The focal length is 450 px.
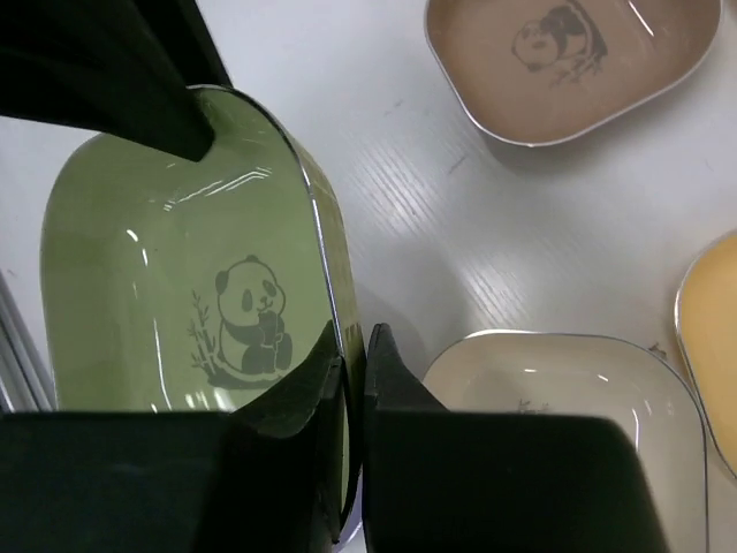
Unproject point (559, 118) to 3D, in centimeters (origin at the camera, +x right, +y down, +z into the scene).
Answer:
(11.3, -9.8, 28.2)

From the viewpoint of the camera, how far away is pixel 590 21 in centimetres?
28.4

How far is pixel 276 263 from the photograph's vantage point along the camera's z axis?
0.548 feet

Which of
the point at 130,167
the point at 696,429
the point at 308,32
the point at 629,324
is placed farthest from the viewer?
the point at 308,32

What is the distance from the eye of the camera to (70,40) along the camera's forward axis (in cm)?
9.7

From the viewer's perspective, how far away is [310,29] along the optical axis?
1.143 feet

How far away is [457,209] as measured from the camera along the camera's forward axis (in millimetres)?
298

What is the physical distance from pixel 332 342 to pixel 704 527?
24.8cm

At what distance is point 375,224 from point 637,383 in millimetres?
187

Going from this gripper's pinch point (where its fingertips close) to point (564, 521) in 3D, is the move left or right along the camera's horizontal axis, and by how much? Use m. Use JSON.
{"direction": "right", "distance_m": 0.018}

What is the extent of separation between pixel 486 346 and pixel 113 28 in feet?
0.769

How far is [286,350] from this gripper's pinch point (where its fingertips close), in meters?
0.036

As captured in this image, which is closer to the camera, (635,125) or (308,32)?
(635,125)

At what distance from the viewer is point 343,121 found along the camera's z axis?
0.331m

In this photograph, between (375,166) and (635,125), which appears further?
(375,166)

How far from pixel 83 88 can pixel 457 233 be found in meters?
0.225

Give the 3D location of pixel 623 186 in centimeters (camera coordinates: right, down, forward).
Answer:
(14.7, -5.2, 26.9)

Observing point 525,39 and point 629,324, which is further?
point 525,39

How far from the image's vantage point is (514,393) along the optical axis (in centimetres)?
27.4

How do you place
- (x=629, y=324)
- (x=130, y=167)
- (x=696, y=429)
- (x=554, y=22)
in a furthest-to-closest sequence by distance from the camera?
(x=554, y=22)
(x=629, y=324)
(x=696, y=429)
(x=130, y=167)

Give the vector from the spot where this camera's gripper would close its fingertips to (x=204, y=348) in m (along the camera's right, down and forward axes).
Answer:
(-0.065, 0.012, 0.035)

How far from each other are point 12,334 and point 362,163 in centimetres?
36.4

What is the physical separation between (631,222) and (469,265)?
0.098 m

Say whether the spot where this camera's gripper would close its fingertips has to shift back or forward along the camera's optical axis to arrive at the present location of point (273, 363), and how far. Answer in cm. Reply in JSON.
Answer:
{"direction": "forward", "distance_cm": 2.2}

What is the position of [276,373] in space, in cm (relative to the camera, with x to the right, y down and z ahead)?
(-3.9, 3.8, 17.1)

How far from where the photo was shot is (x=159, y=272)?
18.8cm

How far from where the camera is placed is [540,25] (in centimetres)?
29.3
